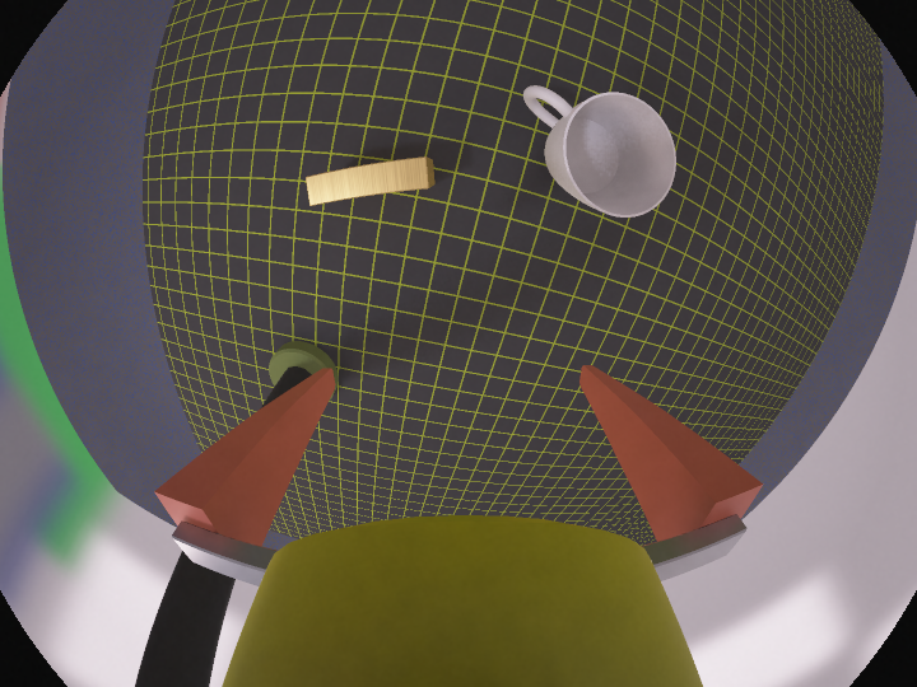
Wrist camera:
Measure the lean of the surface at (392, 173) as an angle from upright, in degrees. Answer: Approx. 90 deg
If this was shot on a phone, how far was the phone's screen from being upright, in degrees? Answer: Approx. 59 deg
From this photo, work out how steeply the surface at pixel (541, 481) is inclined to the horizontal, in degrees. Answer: Approx. 0 deg
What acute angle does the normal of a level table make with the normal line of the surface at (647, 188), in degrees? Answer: Approx. 86 deg
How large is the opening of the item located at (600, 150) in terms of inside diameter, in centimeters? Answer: Approx. 9.1 cm
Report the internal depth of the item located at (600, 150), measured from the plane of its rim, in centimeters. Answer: Approx. 8.1 cm
